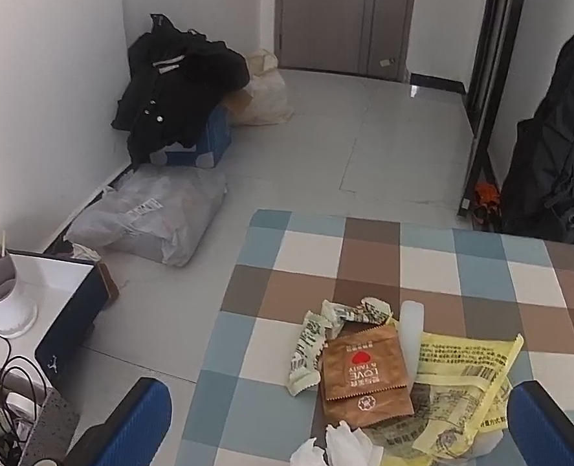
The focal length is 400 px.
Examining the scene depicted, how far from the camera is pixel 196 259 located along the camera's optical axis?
1.044m

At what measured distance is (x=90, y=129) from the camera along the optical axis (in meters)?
1.089

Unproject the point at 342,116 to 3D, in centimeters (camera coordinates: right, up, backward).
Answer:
(25.3, 55.5, -182.8)

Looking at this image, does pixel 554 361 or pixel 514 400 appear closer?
pixel 514 400

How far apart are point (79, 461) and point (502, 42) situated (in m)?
1.086

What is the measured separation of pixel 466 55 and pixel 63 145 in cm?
223.1

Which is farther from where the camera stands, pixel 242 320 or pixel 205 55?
pixel 205 55

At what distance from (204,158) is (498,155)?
103.0cm

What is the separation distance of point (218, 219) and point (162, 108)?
1.214ft

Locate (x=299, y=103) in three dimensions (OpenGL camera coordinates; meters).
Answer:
(0.051, 0.655, -1.951)

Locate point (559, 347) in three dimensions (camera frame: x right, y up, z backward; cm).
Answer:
(26.1, -10.7, -30.7)

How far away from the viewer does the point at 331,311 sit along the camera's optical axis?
33.0 centimetres

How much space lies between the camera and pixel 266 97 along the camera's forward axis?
5.235ft

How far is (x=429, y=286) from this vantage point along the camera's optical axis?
378mm

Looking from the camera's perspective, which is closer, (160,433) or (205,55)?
(160,433)

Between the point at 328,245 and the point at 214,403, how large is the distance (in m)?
0.210

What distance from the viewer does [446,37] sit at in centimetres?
210.7

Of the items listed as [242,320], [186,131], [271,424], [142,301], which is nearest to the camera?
[271,424]

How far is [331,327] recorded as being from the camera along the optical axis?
0.319 m

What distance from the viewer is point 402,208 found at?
48.28 inches

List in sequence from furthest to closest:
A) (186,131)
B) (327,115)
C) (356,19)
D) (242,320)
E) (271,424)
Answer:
(356,19) → (327,115) → (186,131) → (242,320) → (271,424)

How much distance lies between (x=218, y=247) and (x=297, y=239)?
2.219 ft

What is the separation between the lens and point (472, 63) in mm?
2140
